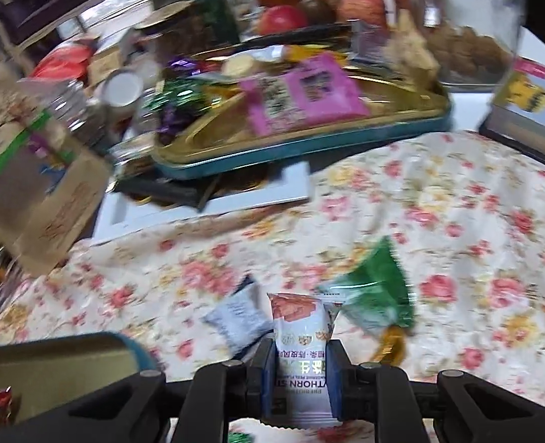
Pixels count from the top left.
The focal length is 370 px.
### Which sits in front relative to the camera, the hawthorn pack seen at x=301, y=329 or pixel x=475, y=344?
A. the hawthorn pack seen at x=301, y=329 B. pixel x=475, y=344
A

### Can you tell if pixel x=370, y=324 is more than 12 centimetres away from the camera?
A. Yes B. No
A

